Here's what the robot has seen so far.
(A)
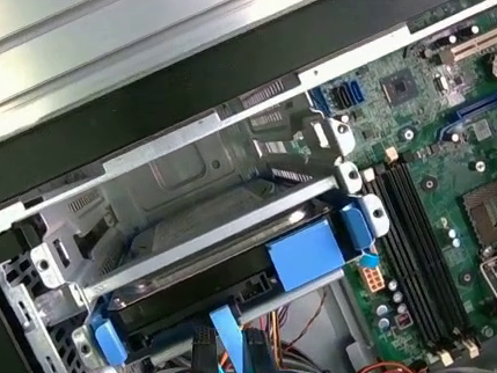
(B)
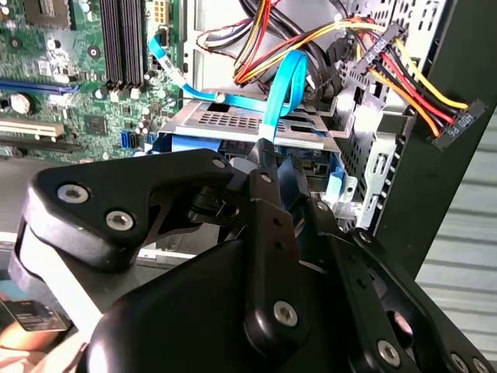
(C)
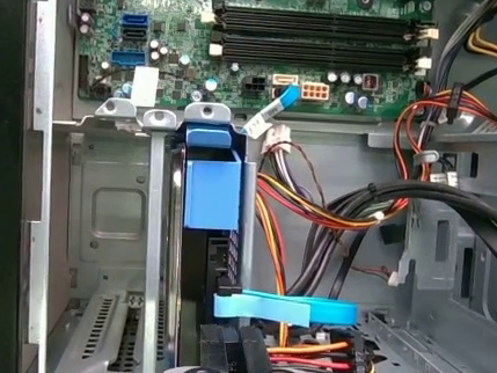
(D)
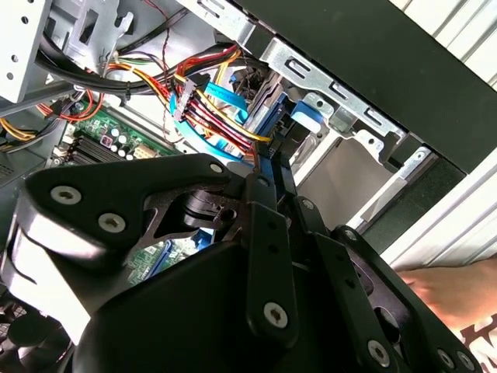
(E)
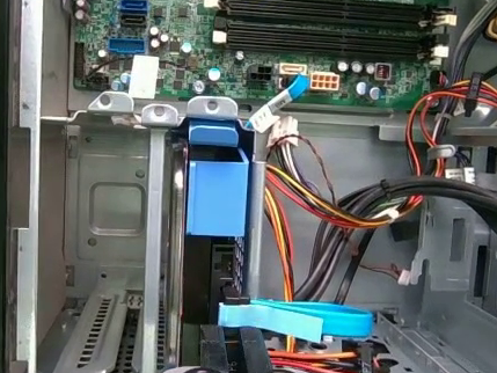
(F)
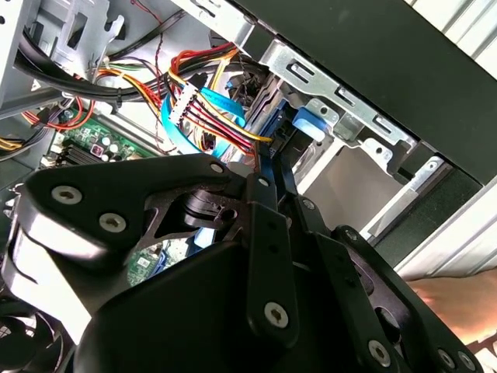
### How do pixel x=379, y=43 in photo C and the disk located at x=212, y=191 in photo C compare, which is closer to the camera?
the disk located at x=212, y=191 in photo C

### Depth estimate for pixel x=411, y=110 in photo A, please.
approx. 33.3 cm

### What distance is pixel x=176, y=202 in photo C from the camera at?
approx. 18.0 cm

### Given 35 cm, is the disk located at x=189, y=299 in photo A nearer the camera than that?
yes

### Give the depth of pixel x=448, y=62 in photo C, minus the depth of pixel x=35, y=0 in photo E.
19.3 cm

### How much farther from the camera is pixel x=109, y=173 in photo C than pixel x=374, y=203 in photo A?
13.1 cm

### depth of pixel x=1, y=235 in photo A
approx. 15.2 cm

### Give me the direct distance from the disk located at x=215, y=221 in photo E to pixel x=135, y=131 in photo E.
approx. 16.0 cm

